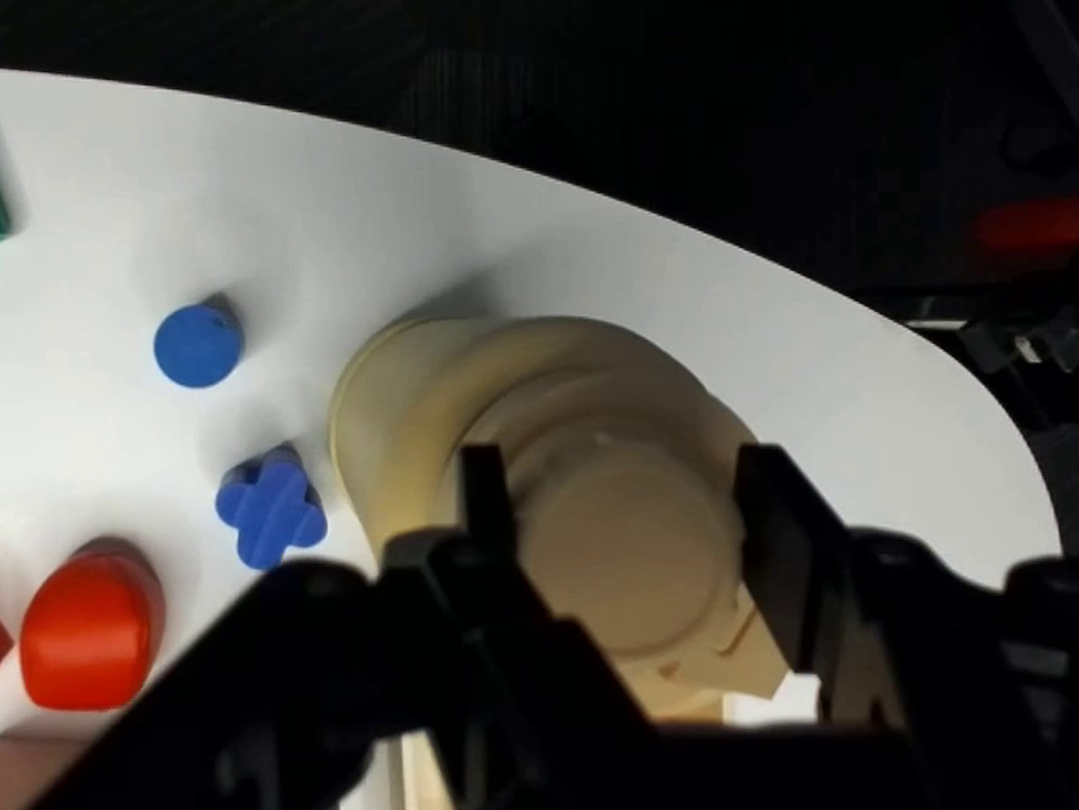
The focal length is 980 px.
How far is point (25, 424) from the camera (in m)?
0.396
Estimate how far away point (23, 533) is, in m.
0.399
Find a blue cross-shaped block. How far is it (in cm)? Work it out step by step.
Location: (271, 510)
Endpoints: (232, 527), (311, 489)
Size in the image = sqrt((311 - 232)**2 + (527 - 489)**2) = 88 px
Real size ~ 3.3 cm
Depth = focal length * real size / size in the image = 980 * 3.3 / 88 = 36.8 cm
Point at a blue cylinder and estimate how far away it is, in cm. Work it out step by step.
Location: (200, 344)
Endpoints: (157, 360), (241, 332)
Size in the image = sqrt((241 - 157)**2 + (360 - 332)**2) = 89 px
Real size ~ 3.1 cm
Depth = focal length * real size / size in the image = 980 * 3.1 / 89 = 34.1 cm
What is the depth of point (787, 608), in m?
0.142
